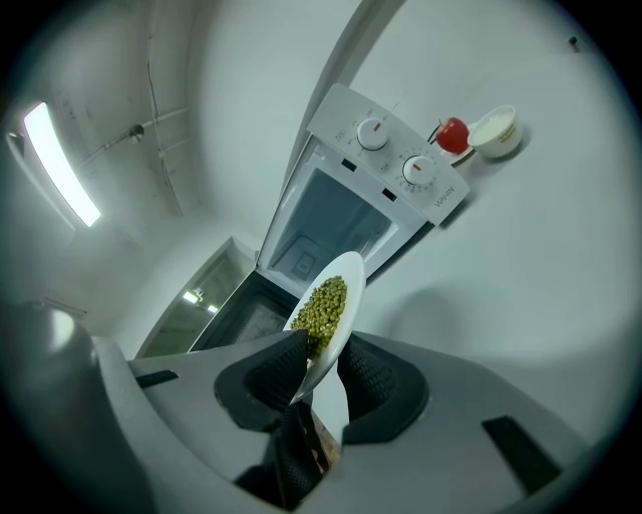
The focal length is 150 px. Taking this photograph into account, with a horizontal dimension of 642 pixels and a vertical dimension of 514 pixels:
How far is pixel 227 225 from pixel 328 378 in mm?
2641

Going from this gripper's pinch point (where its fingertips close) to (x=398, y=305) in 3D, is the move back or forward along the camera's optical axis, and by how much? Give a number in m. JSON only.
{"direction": "forward", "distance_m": 0.105}

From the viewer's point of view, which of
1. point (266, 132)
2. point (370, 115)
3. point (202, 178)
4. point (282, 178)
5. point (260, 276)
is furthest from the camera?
point (202, 178)

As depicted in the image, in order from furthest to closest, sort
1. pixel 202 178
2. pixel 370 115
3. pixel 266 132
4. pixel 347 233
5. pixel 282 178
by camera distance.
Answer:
pixel 202 178, pixel 282 178, pixel 266 132, pixel 347 233, pixel 370 115

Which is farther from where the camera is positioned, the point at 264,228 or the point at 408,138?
the point at 264,228

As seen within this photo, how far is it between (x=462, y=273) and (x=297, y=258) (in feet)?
1.49

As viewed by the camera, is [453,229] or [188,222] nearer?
[453,229]

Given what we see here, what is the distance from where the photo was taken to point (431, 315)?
14.7 cm

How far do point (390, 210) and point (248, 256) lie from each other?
2.63m

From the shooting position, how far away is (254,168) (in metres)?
1.35

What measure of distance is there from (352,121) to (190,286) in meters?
2.56

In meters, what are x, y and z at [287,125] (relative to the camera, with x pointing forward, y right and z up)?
(0.953, -0.263, 0.996)

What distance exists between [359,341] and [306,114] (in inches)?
52.15

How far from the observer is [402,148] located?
0.16 m

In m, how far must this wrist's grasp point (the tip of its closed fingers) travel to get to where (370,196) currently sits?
0.22

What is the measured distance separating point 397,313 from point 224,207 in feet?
8.43

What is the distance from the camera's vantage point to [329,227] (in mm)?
557

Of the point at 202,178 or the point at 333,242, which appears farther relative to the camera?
the point at 202,178

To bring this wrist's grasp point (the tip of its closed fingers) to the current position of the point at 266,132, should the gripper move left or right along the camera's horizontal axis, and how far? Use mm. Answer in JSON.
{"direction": "left", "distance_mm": 456}

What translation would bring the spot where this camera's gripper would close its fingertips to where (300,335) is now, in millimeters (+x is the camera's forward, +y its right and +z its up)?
(-11, -7, -2)

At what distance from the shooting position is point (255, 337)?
0.981 ft

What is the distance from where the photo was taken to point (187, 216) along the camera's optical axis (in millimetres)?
2023

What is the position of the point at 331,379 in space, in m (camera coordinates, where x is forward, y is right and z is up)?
(0.231, 0.018, -0.227)

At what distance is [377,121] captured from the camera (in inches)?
5.59

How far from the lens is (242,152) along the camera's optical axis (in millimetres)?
1248

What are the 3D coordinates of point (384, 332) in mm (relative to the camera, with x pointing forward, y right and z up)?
(202, 94, -116)

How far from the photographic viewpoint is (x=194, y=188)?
1.95m
